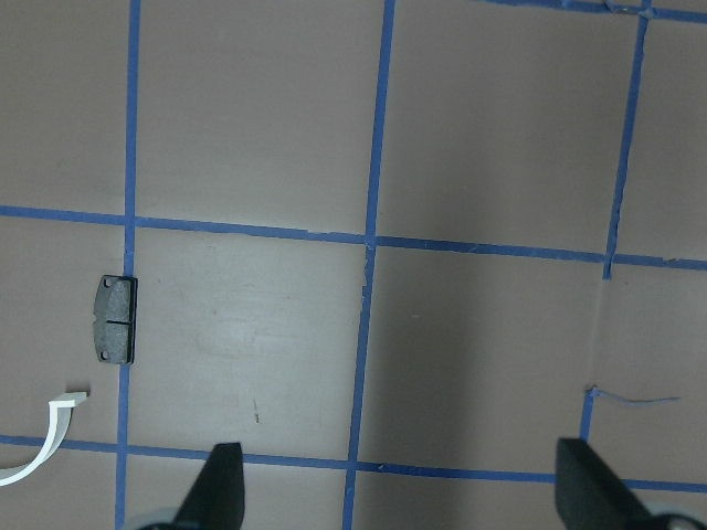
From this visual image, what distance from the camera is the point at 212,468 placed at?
128mm

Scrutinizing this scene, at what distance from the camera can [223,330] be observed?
52.7cm

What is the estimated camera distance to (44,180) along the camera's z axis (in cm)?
50.7

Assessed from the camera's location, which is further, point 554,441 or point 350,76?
point 554,441

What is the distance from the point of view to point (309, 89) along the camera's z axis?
0.499m

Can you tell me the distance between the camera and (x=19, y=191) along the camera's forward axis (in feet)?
1.667

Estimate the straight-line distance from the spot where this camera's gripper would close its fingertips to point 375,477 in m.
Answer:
0.422

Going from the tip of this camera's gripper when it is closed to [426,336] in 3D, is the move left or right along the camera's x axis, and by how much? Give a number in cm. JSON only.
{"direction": "right", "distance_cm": 6.0}

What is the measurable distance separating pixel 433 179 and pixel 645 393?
1.048 ft

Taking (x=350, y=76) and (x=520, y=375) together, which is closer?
(x=350, y=76)

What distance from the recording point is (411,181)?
510mm

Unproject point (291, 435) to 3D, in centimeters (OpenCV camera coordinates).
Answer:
(-6.9, 17.8, 54.1)

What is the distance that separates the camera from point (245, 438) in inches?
21.31

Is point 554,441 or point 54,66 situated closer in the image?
point 54,66

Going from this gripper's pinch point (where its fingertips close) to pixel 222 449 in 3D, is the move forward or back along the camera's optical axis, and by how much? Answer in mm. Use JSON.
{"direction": "back", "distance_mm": 22}

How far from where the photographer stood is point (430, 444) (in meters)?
0.544

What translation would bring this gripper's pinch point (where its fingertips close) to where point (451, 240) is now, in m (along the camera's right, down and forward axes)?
(0.083, -0.085, 0.357)

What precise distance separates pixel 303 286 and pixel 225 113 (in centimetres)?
18.7

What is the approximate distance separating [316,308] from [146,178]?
213mm

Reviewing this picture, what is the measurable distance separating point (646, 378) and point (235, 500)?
20.75 inches

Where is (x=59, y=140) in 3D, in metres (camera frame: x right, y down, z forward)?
(-0.292, -0.124, 0.502)

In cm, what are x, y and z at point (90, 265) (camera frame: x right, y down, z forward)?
(-26.9, -0.1, 51.7)

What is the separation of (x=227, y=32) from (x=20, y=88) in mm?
209

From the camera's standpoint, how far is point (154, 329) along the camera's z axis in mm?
526

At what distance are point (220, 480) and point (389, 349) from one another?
1.360 ft
